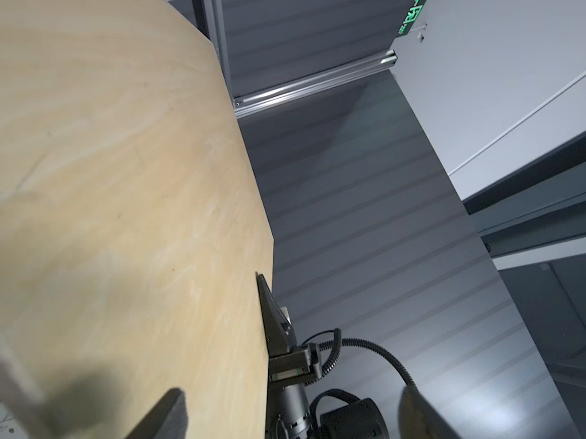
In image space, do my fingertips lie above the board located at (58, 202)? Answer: No.
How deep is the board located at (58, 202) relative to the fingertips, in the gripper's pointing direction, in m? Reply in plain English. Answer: The gripper's remaining advance to be level with the board located at (58, 202) is 0.017 metres.
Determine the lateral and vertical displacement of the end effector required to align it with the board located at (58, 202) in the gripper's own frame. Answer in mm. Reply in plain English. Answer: The in-plane displacement from the gripper axis to the board located at (58, 202) amounts to 65 millimetres to the left and 56 millimetres up.
